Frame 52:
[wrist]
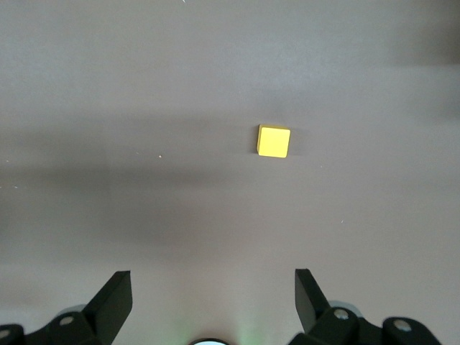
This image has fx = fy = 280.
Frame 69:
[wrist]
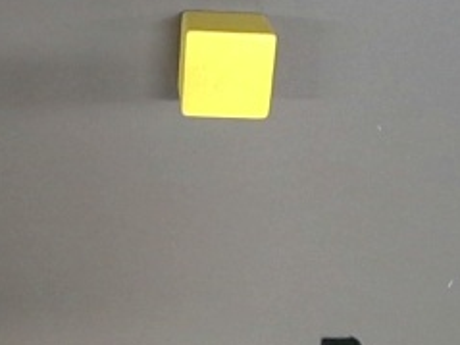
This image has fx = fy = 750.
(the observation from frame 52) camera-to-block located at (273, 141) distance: 48.5 cm
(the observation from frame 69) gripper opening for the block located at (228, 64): 5.5 cm
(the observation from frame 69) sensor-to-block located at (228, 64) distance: 41.6 cm
